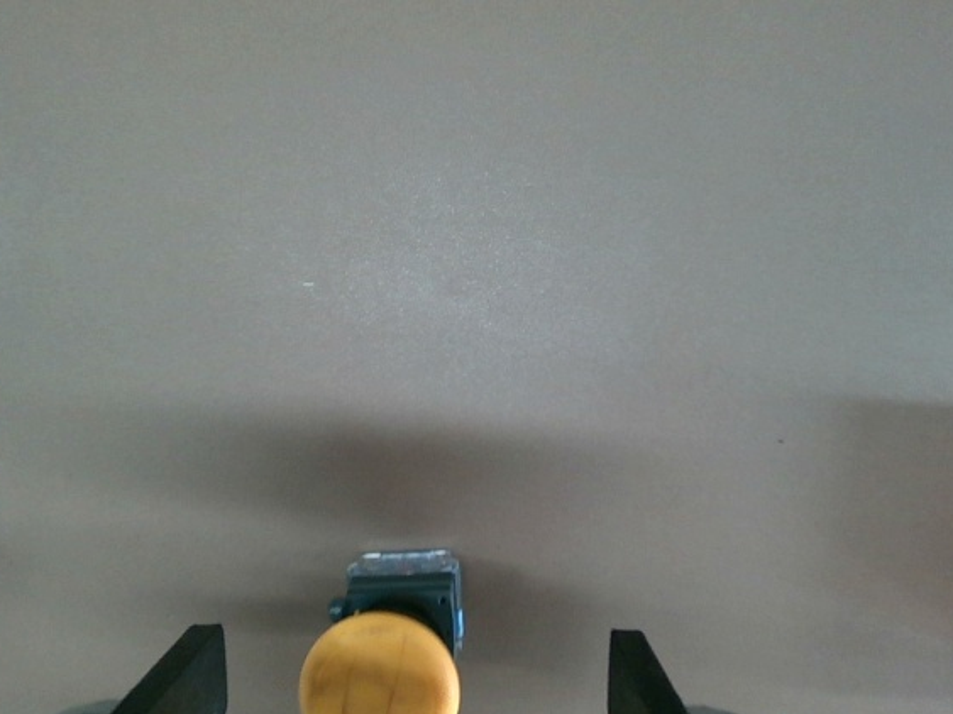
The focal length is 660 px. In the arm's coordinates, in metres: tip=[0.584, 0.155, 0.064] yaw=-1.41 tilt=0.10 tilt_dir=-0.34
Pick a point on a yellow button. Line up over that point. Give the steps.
Yellow button: at (381, 694)
Where the gripper would land: (423, 647)
Gap right in the image ≈ -0.010 m
Gap up in the image ≈ -0.008 m
Image right, in the arm's axes = (cos(yaw), sin(yaw)) = (cos(-1.41), sin(-1.41)) = (0.160, -0.987)
Image up, in the arm's axes = (-sin(yaw), cos(yaw)) = (0.987, 0.160)
Move = gap right × image right + gap up × image up = -0.010 × (0.160, -0.987) + (-0.008) × (0.987, 0.160) = (-0.009, 0.009) m
Goal = tip + move = (0.584, 0.155) + (-0.009, 0.009) = (0.575, 0.164) m
Length of the move = √((-0.009)² + 0.009²) = 0.013 m
Already lined up (within 0.02 m)? 0.013 < 0.02, so yes
